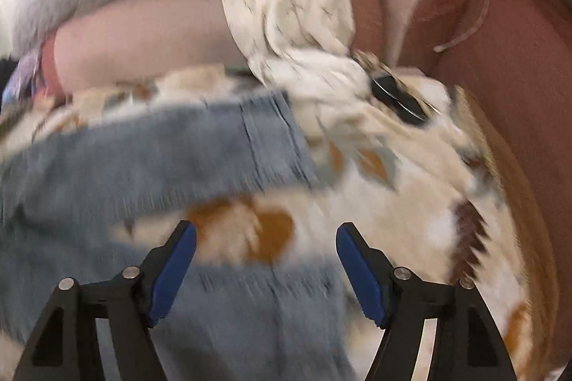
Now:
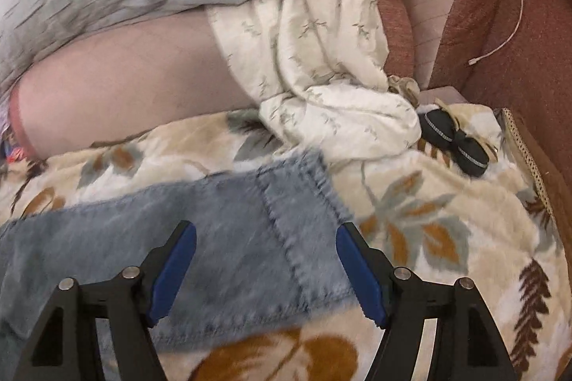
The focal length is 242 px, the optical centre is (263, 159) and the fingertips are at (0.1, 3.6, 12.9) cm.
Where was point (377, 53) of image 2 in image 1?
[338, 29]
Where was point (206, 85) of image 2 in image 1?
[213, 44]
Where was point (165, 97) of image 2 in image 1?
[180, 51]
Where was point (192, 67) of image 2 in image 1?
[204, 30]
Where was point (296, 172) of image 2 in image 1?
[268, 102]
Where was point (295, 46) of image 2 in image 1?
[279, 21]
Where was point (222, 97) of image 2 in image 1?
[224, 53]
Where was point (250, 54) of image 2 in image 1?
[247, 24]
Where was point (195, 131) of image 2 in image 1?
[199, 75]
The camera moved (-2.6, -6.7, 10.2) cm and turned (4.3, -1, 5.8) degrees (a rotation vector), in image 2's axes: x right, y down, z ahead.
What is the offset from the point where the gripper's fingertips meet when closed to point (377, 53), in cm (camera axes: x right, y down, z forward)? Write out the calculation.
In image 1: (338, 29)
Lens distortion: too large to triangulate
Depth ≈ 24.0 cm
Right of the camera ≈ 13.3 cm
Down from the camera ≈ -12.4 cm
Offset = (right, down, depth) - fingertips = (13.3, -12.4, 24.0) - (0.1, 3.6, 12.9) = (13.2, -16.0, 11.1) cm
Between the fingers? no
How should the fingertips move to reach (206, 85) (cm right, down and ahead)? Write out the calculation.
In image 1: (213, 44)
Lens distortion: too large to triangulate
Depth ≈ 30.1 cm
Right of the camera ≈ -7.4 cm
Down from the camera ≈ -9.7 cm
Offset = (right, down, depth) - fingertips = (-7.4, -9.7, 30.1) - (0.1, 3.6, 12.9) = (-7.5, -13.3, 17.2) cm
Between the fingers? no
